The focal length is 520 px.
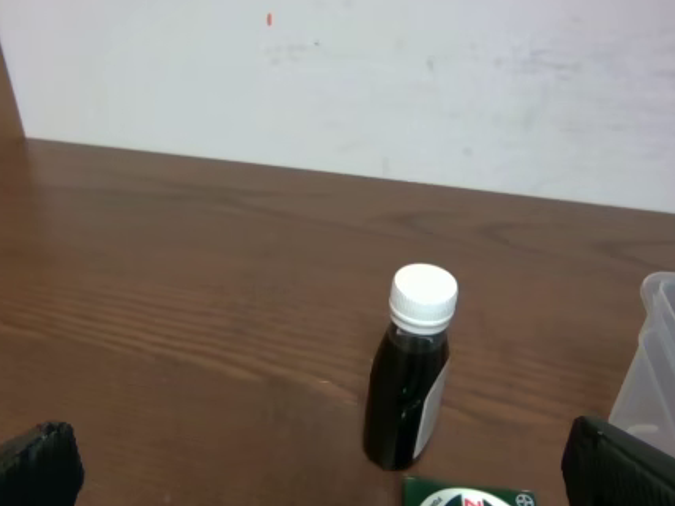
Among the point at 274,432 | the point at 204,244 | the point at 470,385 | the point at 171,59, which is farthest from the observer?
the point at 171,59

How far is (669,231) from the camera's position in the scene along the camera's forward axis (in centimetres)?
53.9

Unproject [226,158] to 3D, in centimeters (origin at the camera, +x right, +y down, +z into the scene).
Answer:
(-14.1, -11.9, 64.9)

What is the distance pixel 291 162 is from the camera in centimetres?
63.3

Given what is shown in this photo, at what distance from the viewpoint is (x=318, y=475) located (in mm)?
273

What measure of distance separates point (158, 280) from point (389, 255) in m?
0.203

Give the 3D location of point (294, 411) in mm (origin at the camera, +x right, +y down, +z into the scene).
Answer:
(-26, 97, 310)

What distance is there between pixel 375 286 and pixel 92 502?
256mm

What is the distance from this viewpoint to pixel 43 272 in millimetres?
421

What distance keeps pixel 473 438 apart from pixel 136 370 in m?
0.216

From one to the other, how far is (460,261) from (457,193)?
148 millimetres

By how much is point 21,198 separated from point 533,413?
53.3 cm

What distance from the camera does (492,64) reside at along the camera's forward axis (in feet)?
1.753

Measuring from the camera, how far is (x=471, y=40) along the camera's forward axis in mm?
527

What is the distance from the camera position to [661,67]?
506 mm

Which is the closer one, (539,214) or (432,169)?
(539,214)

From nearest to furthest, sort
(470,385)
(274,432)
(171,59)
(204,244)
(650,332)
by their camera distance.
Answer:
(650,332) < (274,432) < (470,385) < (204,244) < (171,59)

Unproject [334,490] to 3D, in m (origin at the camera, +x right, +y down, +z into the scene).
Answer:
(-0.002, 0.125, 0.266)

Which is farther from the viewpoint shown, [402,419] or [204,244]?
[204,244]

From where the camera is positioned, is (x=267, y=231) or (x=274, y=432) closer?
(x=274, y=432)

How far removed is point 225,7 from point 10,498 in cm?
57.9

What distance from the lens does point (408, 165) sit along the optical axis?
606 millimetres

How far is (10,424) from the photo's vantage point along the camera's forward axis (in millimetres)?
287
